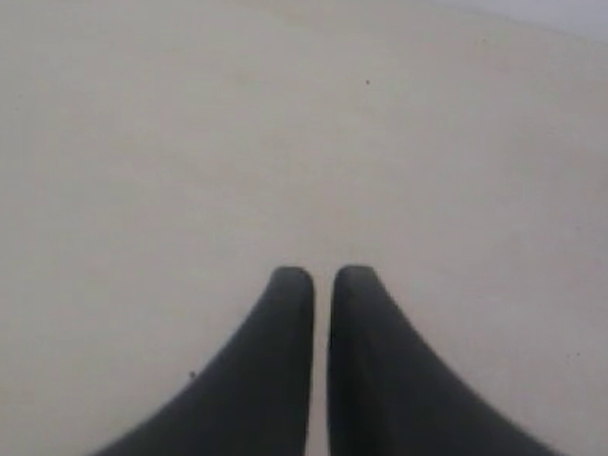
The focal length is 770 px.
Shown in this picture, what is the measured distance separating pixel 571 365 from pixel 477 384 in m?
0.05

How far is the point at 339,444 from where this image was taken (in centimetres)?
10.9

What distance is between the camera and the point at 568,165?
504 millimetres

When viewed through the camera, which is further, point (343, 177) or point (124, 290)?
point (343, 177)

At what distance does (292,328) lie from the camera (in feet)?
0.31

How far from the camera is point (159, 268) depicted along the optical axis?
368 millimetres

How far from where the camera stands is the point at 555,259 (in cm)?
42.8

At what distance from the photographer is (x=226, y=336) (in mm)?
346

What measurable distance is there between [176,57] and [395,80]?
0.512 feet

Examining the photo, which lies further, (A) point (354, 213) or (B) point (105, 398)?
(A) point (354, 213)

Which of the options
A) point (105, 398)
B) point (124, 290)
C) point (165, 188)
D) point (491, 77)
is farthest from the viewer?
point (491, 77)

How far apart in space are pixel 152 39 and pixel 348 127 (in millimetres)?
152

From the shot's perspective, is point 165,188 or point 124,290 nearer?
point 124,290

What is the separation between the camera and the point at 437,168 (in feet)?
1.55

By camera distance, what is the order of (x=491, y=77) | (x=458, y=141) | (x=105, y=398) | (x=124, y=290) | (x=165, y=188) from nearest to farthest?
(x=105, y=398)
(x=124, y=290)
(x=165, y=188)
(x=458, y=141)
(x=491, y=77)

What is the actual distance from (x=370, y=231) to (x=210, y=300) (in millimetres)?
101

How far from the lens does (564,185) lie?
485mm

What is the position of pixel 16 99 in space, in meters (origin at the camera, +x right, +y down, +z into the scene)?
(-0.164, -0.074, 0.445)

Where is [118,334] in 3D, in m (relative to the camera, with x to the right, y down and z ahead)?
(-0.078, 0.044, 0.337)

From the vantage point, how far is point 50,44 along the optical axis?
49.5 cm

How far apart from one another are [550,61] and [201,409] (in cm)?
60.2

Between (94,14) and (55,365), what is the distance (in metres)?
0.30

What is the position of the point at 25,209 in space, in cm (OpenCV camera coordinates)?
(-13.4, -1.0, 38.2)
